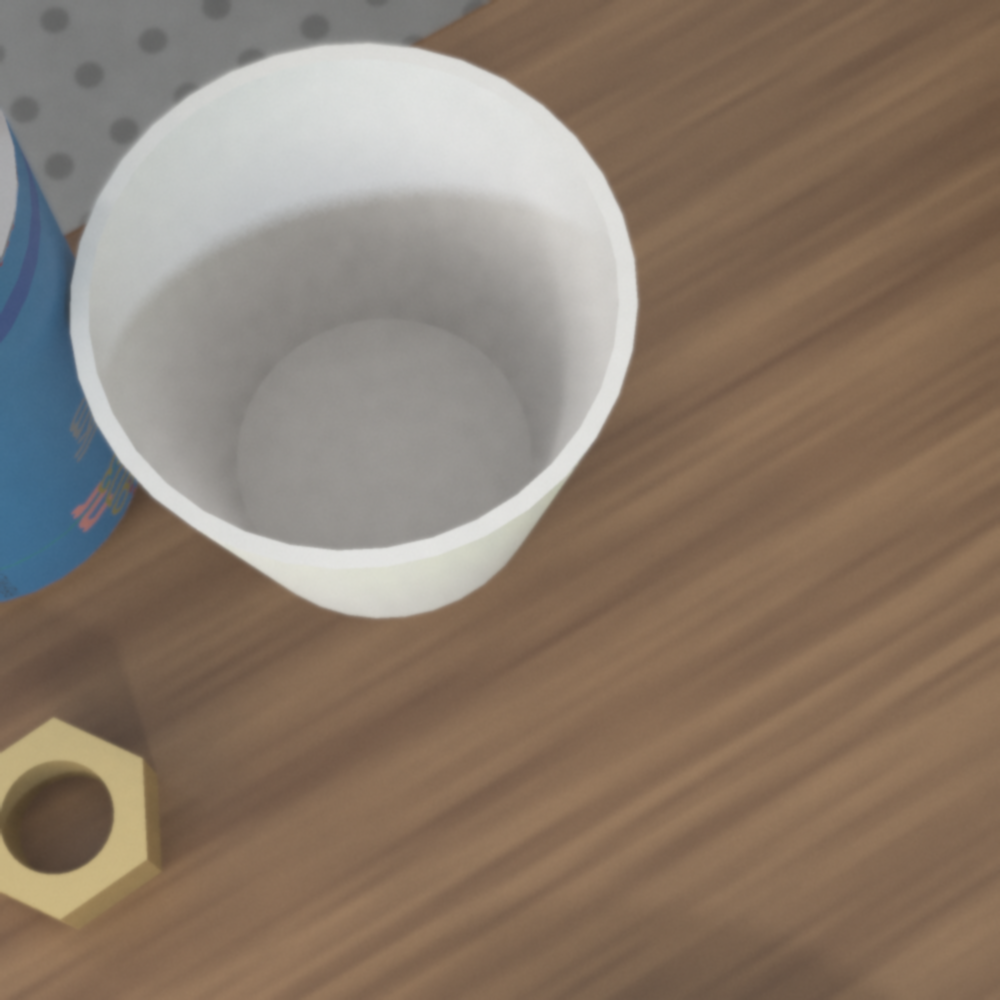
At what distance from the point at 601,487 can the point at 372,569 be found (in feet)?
0.33

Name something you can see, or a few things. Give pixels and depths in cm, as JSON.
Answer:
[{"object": "cup", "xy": [356, 319], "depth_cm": 43.0}]

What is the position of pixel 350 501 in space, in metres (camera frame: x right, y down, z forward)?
(-0.029, 0.000, 0.420)

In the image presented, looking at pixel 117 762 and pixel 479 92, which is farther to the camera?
pixel 117 762

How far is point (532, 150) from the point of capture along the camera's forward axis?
361mm

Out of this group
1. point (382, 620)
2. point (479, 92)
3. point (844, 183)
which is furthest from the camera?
point (844, 183)

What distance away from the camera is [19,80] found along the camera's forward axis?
1174mm

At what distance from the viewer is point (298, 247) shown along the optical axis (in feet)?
1.32

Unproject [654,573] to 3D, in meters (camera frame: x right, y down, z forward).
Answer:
(0.030, 0.014, 0.419)

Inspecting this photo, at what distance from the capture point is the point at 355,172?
387mm

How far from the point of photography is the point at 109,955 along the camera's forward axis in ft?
1.30

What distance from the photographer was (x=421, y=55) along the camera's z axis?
0.36m

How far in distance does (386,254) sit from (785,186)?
0.294ft

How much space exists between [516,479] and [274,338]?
0.06m

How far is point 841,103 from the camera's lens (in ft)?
1.47

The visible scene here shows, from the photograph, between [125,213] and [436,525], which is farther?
[436,525]

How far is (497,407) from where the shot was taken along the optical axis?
0.42 meters

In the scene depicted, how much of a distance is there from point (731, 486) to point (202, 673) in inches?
4.35
